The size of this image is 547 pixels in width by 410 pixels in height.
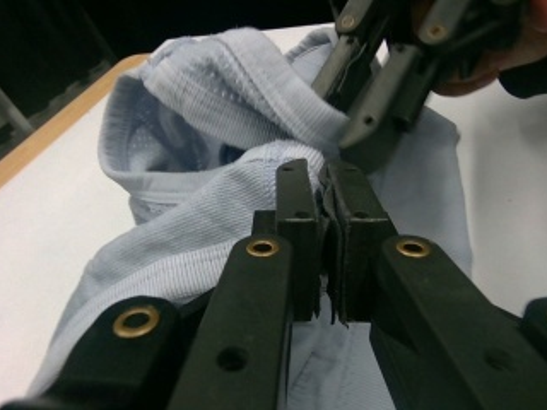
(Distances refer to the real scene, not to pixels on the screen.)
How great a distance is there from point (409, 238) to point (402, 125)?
6.4cm

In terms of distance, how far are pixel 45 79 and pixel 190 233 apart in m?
2.47

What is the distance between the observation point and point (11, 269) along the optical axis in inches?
11.85

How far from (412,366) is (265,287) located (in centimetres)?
3.0

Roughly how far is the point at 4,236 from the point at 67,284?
0.358 ft

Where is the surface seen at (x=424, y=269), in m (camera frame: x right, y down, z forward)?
(0.028, 0.012, 0.067)

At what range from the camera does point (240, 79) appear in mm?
119

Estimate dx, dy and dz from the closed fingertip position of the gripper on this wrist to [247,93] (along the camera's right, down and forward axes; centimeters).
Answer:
(-2.3, -3.7, 0.7)

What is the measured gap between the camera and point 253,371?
1.92 inches

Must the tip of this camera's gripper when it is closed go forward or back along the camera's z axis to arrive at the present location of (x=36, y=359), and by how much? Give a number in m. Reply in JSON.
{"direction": "forward", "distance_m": 0.124}

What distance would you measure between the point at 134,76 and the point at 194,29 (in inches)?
47.42

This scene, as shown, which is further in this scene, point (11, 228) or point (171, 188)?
point (11, 228)

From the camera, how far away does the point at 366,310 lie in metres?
0.08

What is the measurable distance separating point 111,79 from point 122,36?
93.4cm

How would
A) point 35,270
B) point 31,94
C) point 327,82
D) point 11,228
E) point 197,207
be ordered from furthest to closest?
point 31,94 → point 11,228 → point 35,270 → point 327,82 → point 197,207

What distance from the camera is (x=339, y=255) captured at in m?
0.09

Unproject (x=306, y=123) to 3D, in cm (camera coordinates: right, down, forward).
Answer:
(1.0, -2.4, 11.0)

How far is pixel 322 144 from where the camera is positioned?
0.380 feet

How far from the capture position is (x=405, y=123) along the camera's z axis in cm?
12.7

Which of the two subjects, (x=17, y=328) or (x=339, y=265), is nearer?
(x=339, y=265)

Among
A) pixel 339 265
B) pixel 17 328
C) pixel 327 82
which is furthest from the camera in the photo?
pixel 17 328

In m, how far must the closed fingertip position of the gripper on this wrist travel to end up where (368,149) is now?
0.03

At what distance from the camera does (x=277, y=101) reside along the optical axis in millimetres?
111

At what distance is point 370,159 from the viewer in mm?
130

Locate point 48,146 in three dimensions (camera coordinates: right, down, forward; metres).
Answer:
(-0.257, -0.068, 0.434)

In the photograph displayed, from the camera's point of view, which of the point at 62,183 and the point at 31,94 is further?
the point at 31,94

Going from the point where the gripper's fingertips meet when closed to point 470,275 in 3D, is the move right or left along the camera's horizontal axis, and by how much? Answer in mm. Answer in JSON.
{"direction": "right", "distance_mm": 95}
